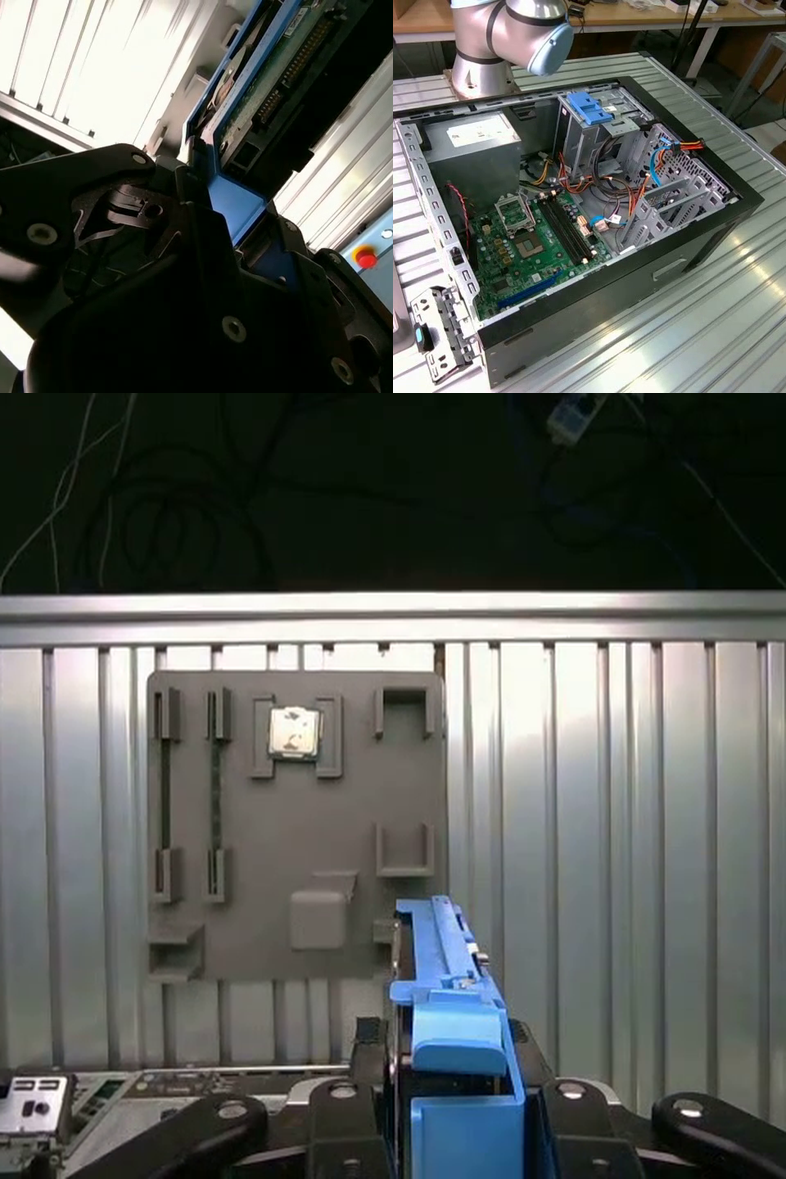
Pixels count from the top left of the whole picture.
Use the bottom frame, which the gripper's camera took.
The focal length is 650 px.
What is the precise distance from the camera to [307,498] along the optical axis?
1.265m

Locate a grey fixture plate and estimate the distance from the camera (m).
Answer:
[297, 819], 0.454 m

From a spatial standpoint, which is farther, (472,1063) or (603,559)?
(603,559)

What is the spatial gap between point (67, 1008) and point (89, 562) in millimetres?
1064

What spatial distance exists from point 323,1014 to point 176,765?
0.670 feet

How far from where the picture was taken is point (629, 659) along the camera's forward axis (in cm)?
46.4

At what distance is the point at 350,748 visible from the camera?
0.454m

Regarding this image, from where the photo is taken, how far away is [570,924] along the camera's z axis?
0.463 meters

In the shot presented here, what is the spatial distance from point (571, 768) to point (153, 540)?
1.102 metres

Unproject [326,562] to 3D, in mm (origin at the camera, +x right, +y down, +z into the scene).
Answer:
(-129, -435, 1269)

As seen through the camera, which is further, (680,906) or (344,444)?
(344,444)

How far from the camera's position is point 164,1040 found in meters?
0.461

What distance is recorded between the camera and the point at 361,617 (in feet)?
1.518

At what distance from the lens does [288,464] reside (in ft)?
4.146

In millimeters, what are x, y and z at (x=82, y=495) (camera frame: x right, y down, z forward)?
(-601, -563, 1266)

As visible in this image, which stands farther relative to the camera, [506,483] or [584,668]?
[506,483]

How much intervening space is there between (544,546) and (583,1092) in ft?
4.285

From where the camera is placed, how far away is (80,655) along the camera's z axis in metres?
0.460

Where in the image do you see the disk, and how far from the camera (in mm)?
(446, 1024), 121 mm

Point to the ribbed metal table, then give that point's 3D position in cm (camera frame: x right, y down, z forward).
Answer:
[670,819], at (20.1, 2.4, 46.3)
